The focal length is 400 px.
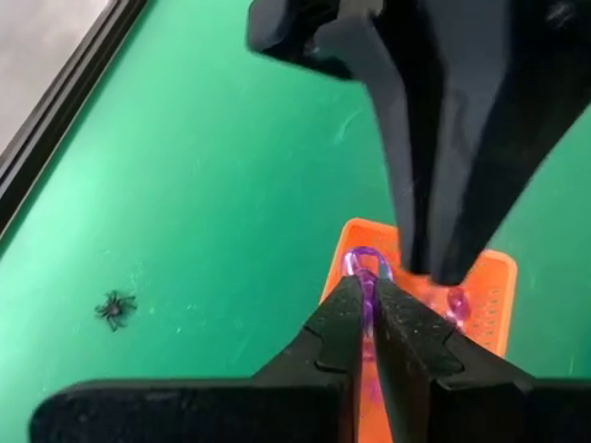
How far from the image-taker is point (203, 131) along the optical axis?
390 millimetres

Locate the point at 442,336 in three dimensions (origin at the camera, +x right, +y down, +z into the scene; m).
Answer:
(0.026, 0.021, 0.069)

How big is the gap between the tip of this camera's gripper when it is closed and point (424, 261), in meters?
0.019

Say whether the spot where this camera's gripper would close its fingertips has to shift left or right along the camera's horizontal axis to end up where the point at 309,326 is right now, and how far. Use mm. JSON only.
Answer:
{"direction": "left", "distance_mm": 17}

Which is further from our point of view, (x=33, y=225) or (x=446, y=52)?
(x=33, y=225)

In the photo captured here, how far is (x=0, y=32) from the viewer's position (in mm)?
1828

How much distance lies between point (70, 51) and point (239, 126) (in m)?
1.698

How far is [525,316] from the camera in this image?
276 mm

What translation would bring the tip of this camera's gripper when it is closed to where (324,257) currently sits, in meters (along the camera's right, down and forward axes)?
(0.004, 0.009, 0.214)

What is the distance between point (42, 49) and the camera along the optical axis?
1743mm

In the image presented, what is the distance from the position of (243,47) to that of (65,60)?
63.57 inches

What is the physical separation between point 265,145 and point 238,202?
0.060m

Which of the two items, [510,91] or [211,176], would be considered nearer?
[510,91]

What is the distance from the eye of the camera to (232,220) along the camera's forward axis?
349 millimetres

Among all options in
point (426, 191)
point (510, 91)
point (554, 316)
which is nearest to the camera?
point (510, 91)

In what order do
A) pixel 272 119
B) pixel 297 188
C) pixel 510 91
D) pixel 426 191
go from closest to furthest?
pixel 510 91, pixel 426 191, pixel 297 188, pixel 272 119

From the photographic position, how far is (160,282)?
1.114ft

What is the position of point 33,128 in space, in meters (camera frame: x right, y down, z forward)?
(-0.254, -0.091, 0.411)

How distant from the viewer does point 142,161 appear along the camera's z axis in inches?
15.33

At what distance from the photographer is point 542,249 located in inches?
11.46

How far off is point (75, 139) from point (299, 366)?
0.427m

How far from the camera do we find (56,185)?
0.397 m

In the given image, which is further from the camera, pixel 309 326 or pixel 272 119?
pixel 272 119

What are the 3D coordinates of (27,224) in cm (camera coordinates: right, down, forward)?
(-24.4, 0.3, 38.5)

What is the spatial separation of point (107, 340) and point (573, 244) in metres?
0.373

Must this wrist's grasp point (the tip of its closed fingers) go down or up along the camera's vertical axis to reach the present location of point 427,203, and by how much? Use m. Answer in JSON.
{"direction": "up", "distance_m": 0.025}

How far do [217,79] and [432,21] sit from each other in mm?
350
